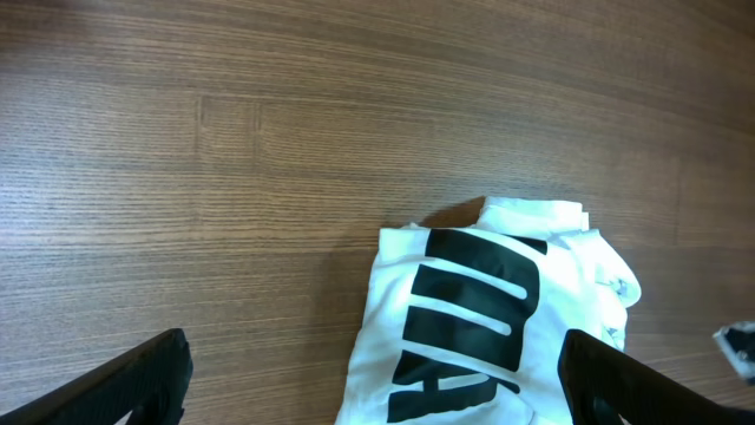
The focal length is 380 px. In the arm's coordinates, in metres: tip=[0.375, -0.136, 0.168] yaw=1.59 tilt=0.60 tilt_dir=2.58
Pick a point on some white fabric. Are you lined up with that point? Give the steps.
White fabric: at (588, 282)
Going straight down, the gripper lands at: (284, 270)
Offset right in the picture ~ 0.208 m
Offset up in the picture ~ -0.009 m
Picture right, in the arm's axes = (cos(yaw), sin(yaw)) = (cos(1.59), sin(1.59)) = (-0.019, 1.000)
Picture up, in the arm's axes = (-sin(yaw), cos(yaw)) = (-1.000, -0.019)
Move = offset right * picture right + offset up * picture up = 0.208 * (-0.019, 1.000) + (-0.009) * (-1.000, -0.019) = (0.005, 0.208) m
New position = tip + move = (0.375, -0.136) + (0.005, 0.208) = (0.380, 0.072) m
Distance to move = sqrt(0.005**2 + 0.208**2) = 0.208 m
Lined up (within 0.02 m)? 0.208 >= 0.02, so no
